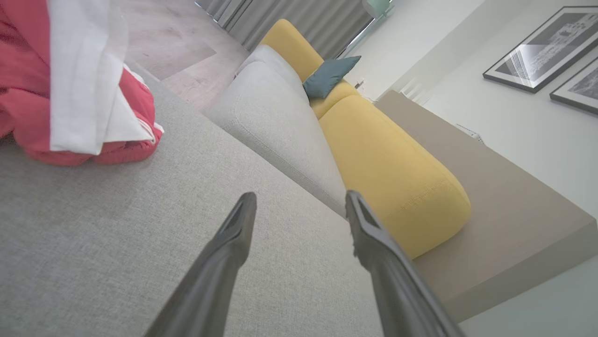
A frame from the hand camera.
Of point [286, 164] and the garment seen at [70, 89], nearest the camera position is the garment seen at [70, 89].
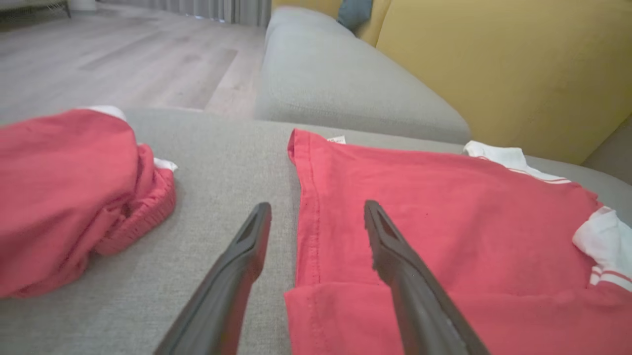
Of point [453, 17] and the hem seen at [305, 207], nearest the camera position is the hem seen at [305, 207].
